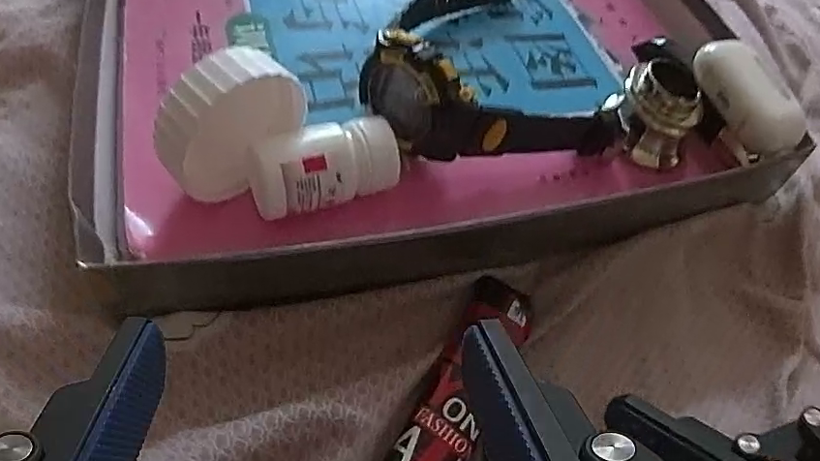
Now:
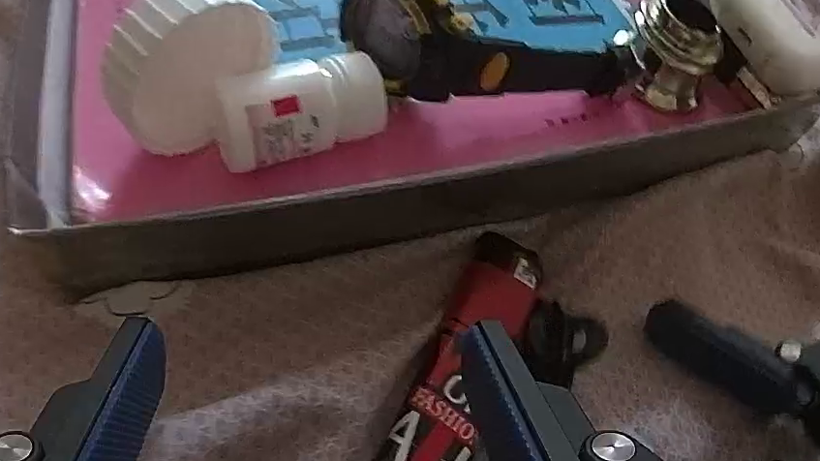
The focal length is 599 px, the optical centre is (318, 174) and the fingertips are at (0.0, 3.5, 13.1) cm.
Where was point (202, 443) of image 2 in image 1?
[239, 448]
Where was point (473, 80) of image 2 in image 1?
[476, 143]
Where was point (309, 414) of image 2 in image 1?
[329, 426]
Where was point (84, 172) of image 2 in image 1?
[133, 213]
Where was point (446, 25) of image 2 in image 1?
[454, 96]
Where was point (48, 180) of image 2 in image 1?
[102, 219]
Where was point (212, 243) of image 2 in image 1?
[247, 280]
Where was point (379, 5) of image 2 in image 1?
[396, 76]
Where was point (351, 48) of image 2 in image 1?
[370, 112]
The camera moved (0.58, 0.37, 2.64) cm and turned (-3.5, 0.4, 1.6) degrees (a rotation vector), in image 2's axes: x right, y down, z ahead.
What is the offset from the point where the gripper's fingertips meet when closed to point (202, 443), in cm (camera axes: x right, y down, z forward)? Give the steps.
Same point in image 1: (239, 448)
Lens distortion: too large to triangulate
Estimated depth ≈ 11.9 cm
Right of the camera ≈ -2.5 cm
Down from the camera ≈ 5.8 cm
From the fingertips = (right, down, depth) − fingertips = (-2.5, 5.8, 11.9) − (0.0, 3.5, 13.1) = (-2.5, 2.3, -1.2) cm
Would the fingertips close on that exact spot? no
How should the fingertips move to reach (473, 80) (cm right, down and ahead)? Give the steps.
Same point in image 1: (476, 143)
Lens distortion: small
Without the rotation = (476, 143) rotated by (3.5, -0.4, -1.6) degrees = (471, 102)
Shift in y = 102 − 80 = 22 px
Pixels from centre = 102 − 174 = -72 px
Depth = (focal length × move down − pixels from centre × move ahead) ÷ shift = (599 × 0.37 − (-72) × 2.64) ÷ 22 = (221.63 − (-190.08)) ÷ 22 = 411.71 ÷ 22 = 18.7 cm
Right of the camera ≈ 5.0 cm
Down from the camera ≈ -3.0 cm
From the fingertips = (right, down, depth) − fingertips = (5.0, -3.0, 18.7) − (0.0, 3.5, 13.1) = (5.0, -6.5, 5.6) cm
Would the fingertips close on that exact spot? no
